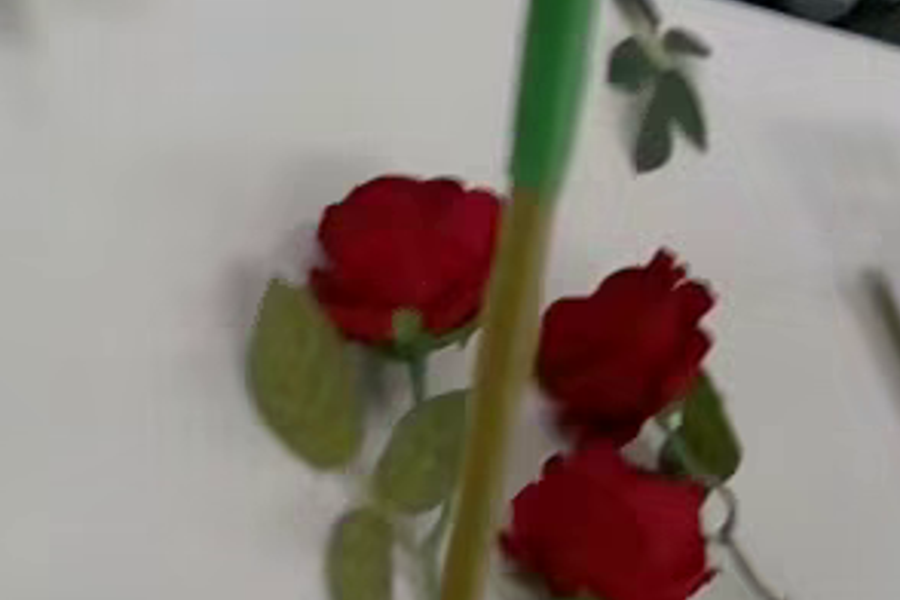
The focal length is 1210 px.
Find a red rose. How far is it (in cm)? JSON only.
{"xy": [436, 252], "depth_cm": 44.0}
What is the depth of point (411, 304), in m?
0.442
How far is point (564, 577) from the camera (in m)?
0.477
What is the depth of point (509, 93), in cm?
63.9
